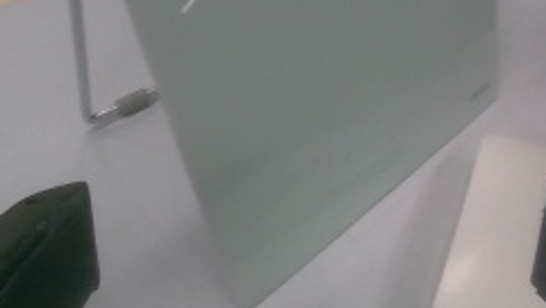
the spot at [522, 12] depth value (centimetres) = 39.6
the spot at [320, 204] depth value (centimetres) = 20.6
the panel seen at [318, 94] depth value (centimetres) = 19.2
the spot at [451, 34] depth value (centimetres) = 25.1
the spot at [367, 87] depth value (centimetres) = 21.2
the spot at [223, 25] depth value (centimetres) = 15.5
